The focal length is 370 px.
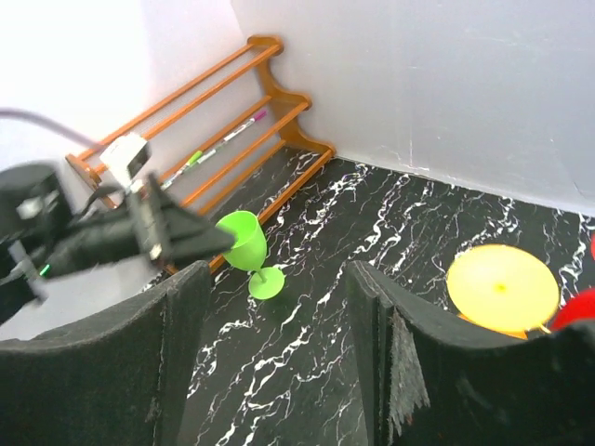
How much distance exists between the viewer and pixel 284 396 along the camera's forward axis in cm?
57.2

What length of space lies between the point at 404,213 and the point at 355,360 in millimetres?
323

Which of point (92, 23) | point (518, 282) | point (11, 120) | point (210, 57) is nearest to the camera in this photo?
point (518, 282)

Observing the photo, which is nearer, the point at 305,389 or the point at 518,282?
the point at 518,282

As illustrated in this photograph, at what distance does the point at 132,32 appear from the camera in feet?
2.202

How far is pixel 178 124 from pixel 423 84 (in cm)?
51.2

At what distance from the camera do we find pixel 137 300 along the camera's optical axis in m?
0.099

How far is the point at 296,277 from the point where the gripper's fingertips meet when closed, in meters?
0.575

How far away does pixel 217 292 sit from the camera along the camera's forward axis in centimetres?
74.6

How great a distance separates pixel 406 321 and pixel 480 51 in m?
0.647

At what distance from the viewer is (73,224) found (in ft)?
1.243

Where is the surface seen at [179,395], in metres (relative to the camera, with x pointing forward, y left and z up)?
(0.112, 0.036, -0.052)

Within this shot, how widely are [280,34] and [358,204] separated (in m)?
0.411

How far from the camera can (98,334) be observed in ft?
0.244

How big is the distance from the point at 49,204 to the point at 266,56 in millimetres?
584

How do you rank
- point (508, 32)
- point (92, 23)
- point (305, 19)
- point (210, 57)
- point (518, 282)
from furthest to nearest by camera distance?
point (210, 57), point (305, 19), point (92, 23), point (508, 32), point (518, 282)

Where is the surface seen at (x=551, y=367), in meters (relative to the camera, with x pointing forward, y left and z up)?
(0.041, -0.029, -0.016)

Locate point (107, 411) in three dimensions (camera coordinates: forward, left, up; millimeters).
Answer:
(68, 36, -35)

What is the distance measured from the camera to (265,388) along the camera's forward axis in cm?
58.9

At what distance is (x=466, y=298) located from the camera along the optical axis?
0.278 m

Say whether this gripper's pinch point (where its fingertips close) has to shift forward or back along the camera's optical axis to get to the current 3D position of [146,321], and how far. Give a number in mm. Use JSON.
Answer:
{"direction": "back", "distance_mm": 62}

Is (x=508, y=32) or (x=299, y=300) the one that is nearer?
(x=508, y=32)

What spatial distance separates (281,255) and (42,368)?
2.352 ft

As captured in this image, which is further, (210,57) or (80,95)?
(210,57)

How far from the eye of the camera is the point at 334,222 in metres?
0.787

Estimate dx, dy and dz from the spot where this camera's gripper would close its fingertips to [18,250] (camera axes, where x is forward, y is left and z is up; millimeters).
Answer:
(195, 259, -6)

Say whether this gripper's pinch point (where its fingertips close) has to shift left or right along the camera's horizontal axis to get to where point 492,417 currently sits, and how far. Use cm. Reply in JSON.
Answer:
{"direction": "right", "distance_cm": 3.7}
